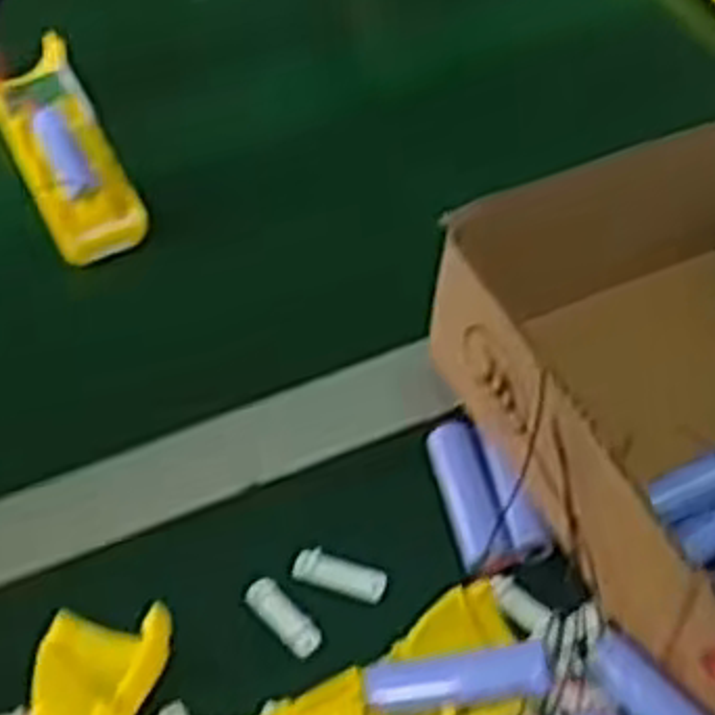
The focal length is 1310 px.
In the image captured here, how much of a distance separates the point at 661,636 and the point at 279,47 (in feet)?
2.296

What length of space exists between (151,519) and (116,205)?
0.175 meters

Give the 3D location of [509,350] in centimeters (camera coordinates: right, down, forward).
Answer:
(5.5, -0.2, 48.0)

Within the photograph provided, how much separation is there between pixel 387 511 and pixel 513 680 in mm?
122

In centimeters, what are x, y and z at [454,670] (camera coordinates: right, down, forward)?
(3.3, 10.7, 44.0)

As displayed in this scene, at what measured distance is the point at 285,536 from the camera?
0.545 metres

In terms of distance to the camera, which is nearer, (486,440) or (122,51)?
(486,440)

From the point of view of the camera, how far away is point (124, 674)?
43.8 cm

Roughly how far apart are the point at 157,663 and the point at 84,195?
0.270 metres

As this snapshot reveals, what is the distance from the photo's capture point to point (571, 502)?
458mm

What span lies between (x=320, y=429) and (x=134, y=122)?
22.13 inches

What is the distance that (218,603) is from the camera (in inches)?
21.68

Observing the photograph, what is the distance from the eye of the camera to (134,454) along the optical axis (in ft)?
1.835

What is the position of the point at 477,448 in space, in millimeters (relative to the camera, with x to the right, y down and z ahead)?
(48, 37, 529)

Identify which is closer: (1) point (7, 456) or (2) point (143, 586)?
(2) point (143, 586)

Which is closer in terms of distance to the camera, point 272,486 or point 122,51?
point 272,486

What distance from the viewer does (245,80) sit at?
3.436 feet

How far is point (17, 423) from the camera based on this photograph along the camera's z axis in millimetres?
1076

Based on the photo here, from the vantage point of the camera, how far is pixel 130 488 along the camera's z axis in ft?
1.811

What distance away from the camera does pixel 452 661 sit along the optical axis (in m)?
0.442

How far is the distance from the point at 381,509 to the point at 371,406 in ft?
0.143
